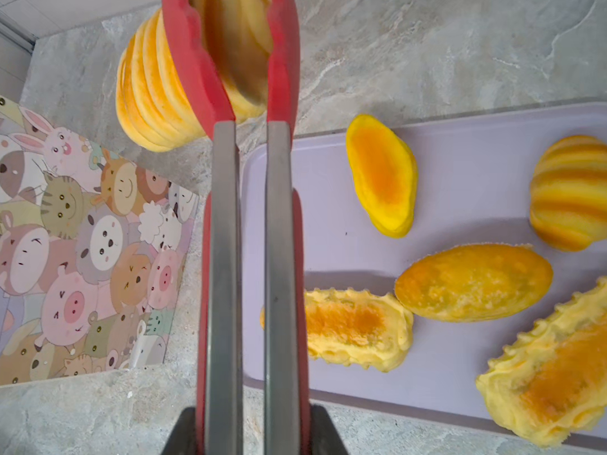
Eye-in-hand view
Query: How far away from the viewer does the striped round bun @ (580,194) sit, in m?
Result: 0.329 m
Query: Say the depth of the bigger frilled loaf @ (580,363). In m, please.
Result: 0.307 m
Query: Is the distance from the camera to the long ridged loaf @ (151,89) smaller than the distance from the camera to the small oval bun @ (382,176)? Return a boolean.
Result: true
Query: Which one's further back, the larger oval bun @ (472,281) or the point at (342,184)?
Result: the point at (342,184)
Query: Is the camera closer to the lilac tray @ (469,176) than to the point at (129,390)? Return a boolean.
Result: true
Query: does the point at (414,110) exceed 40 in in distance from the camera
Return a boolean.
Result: false
